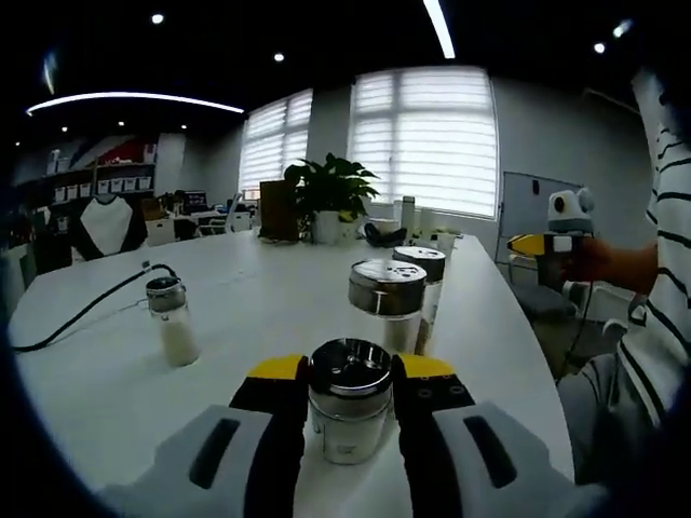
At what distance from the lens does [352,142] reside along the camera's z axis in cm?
251.4

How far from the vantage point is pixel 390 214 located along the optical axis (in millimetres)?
2428

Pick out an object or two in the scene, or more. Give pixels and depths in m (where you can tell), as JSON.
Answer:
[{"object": "potted plant", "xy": [336, 194], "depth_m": 0.869}, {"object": "black cable", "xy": [83, 312]}, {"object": "white table", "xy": [259, 312], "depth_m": 0.317}]

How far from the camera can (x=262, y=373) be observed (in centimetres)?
8.7

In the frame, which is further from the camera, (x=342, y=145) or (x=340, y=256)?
(x=342, y=145)

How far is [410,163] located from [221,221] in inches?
91.81

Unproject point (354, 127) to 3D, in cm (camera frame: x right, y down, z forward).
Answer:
(2.3, -156.8, 246.0)

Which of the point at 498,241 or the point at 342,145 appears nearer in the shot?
the point at 498,241

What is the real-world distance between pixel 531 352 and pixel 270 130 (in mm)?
4038

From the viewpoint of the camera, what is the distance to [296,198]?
2.837 ft

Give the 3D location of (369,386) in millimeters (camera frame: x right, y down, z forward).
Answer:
(7, 55, 85)

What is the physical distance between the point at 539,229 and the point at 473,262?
1.426 m

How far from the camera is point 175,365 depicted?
16.7 cm

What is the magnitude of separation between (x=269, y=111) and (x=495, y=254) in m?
3.948

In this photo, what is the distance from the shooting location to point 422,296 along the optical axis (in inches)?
5.63

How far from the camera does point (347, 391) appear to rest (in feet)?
0.273

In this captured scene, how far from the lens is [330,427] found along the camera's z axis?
9.2cm

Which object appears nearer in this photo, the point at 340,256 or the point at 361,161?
the point at 340,256
